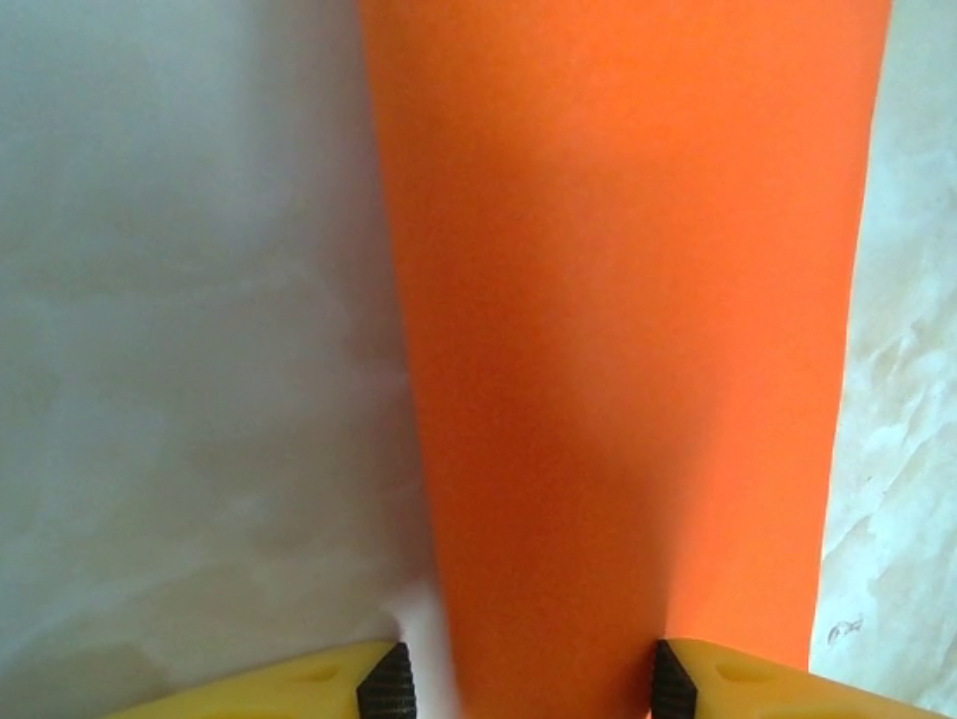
Do I correct left or right to get aligned with the orange sheet at (622,180)?
(A) left (B) right

(B) right

Need depth of the orange sheet at (622,180) from the camera.
(A) 5 cm (B) 8 cm (C) 12 cm (D) 3 cm

(B) 8 cm

Which one, up or down in the camera frame, makes the tool point straight at the orange sheet at (622,180)?
(A) down (B) up

(B) up

